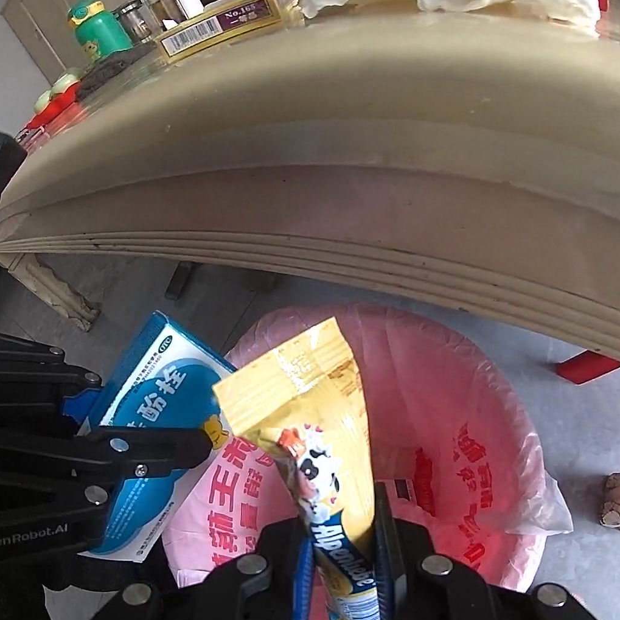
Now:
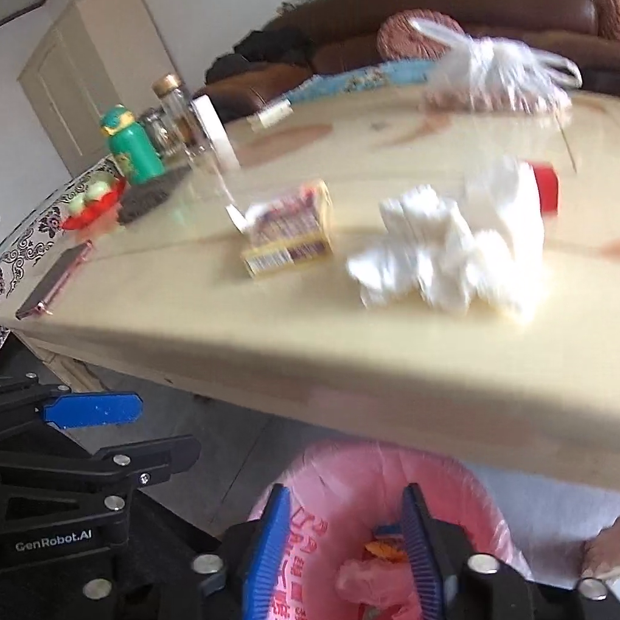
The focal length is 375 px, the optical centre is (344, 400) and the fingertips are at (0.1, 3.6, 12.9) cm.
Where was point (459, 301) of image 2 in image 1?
[471, 1]
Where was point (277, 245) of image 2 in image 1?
[201, 13]
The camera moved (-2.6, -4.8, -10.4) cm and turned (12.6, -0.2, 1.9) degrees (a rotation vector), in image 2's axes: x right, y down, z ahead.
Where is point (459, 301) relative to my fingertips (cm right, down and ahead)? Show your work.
Match in image 1: (471, 1)
Lens distortion: too large to triangulate
Depth: about 17.5 cm
Right of the camera: about 5.7 cm
Down from the camera: about -4.9 cm
Offset = (right, down, depth) - fingertips = (5.7, -4.9, 17.5) - (0.1, 3.6, 12.9) = (5.6, -8.5, 4.6) cm
Between the fingers? no
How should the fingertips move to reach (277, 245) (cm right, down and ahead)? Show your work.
Match in image 1: (201, 13)
Lens distortion: too large to triangulate
Depth: about 22.9 cm
Right of the camera: about -4.4 cm
Down from the camera: about -10.2 cm
Offset = (right, down, depth) - fingertips = (-4.4, -10.2, 22.9) - (0.1, 3.6, 12.9) = (-4.5, -13.8, 10.0) cm
Between the fingers? no
